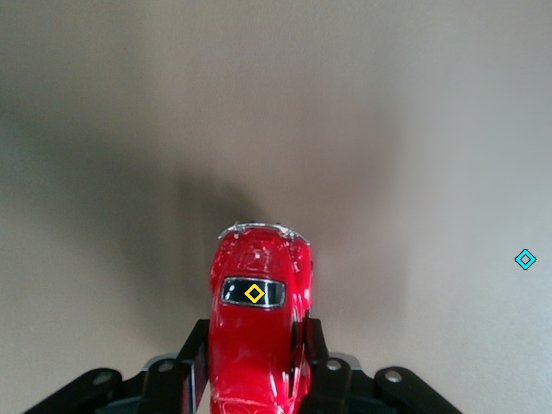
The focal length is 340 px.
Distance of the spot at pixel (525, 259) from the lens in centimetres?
13.4 centimeters
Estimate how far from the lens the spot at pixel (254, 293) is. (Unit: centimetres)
12.6 centimeters
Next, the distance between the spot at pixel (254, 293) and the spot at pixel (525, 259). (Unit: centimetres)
11.0 centimeters
